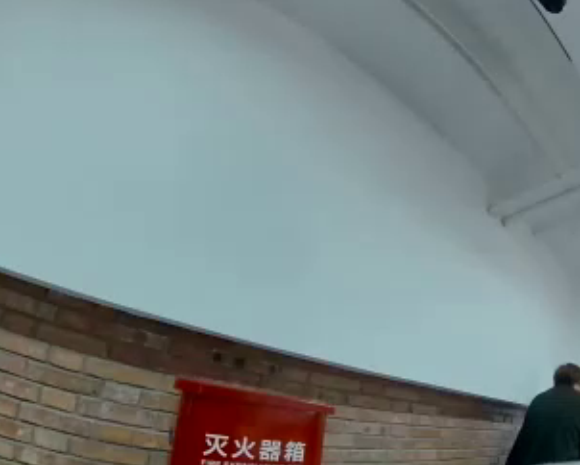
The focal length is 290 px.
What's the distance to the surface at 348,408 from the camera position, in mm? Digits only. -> 971
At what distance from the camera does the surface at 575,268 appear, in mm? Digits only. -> 2252
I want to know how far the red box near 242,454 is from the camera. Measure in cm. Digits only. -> 48.6
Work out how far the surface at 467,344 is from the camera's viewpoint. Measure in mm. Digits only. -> 1207
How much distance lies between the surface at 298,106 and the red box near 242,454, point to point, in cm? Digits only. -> 129.7
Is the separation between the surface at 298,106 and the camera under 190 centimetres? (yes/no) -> Yes
